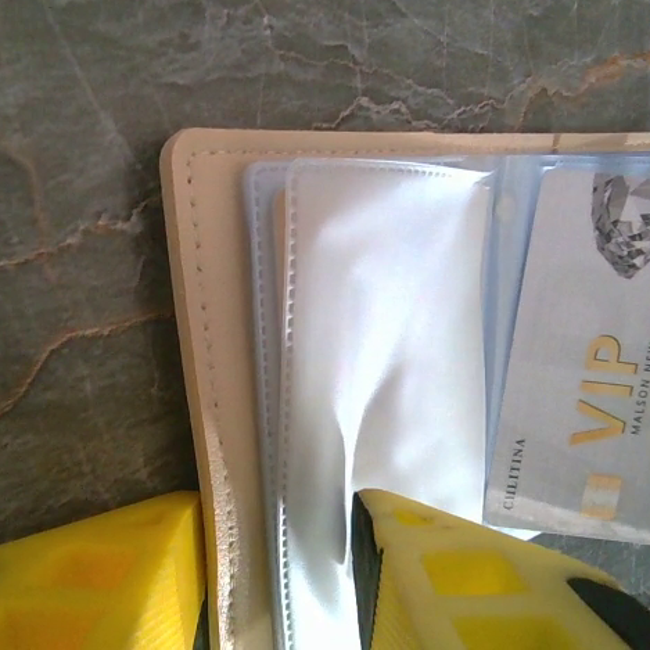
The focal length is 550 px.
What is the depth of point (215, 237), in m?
0.085
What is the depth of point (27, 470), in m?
0.078
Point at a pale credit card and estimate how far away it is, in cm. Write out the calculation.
Location: (603, 452)
Opposite edges: (595, 537), (639, 178)
Span in pixels = sqrt((639 - 595)**2 + (537 - 178)**2) = 362 px
True span ~ 8.3 cm
Distance from the camera = focal length * true span / span in pixels = 550 * 8.3 / 362 = 12.6 cm
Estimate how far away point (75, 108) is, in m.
0.074
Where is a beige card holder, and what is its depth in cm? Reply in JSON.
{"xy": [205, 161], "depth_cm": 8.3}
